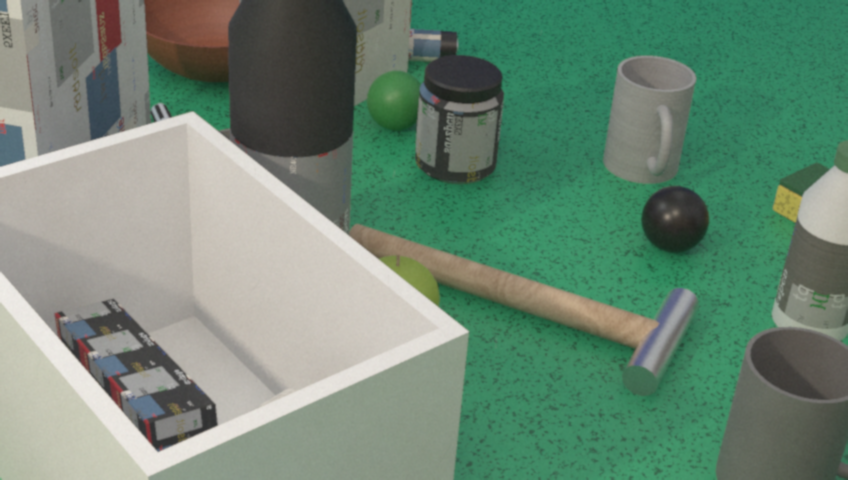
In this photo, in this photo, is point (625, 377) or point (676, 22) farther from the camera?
point (676, 22)

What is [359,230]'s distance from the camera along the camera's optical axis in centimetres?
107.6

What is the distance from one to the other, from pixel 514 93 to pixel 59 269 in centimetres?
58.7

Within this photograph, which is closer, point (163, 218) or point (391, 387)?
point (391, 387)

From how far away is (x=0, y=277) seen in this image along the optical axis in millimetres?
751

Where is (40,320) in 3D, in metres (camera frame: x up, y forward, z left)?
(-0.044, 0.721, 0.209)

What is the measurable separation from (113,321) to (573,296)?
352 mm

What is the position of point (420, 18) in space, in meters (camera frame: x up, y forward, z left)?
(0.249, 1.486, 0.004)

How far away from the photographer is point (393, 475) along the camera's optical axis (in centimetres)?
75.8

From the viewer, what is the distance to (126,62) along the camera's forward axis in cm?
108.5

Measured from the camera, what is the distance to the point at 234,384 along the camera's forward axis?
942 millimetres

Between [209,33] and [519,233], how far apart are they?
45.6cm

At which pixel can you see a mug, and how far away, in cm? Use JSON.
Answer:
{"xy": [648, 119], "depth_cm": 118.1}

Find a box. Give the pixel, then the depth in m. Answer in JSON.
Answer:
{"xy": [136, 373], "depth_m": 0.799}

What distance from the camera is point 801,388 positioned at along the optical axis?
897 millimetres

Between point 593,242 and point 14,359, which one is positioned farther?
point 593,242

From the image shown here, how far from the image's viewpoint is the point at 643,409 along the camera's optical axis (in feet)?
3.13

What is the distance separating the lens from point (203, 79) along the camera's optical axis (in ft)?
4.27

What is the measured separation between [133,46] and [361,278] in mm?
408
